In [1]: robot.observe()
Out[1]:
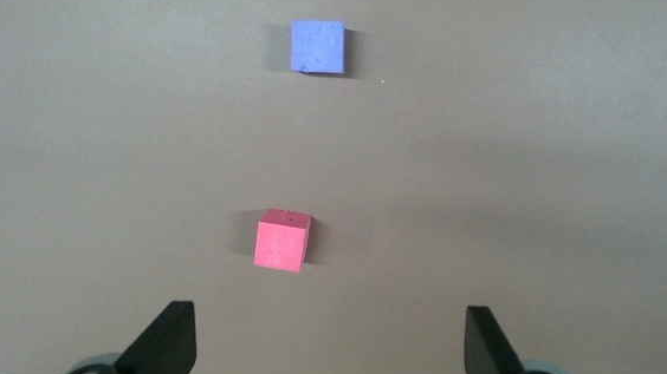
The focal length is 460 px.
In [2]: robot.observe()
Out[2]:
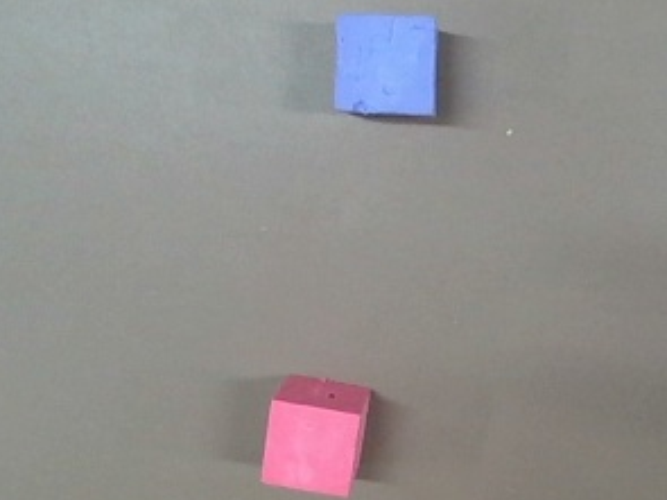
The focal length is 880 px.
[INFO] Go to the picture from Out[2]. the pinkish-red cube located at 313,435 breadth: 6.6 centimetres
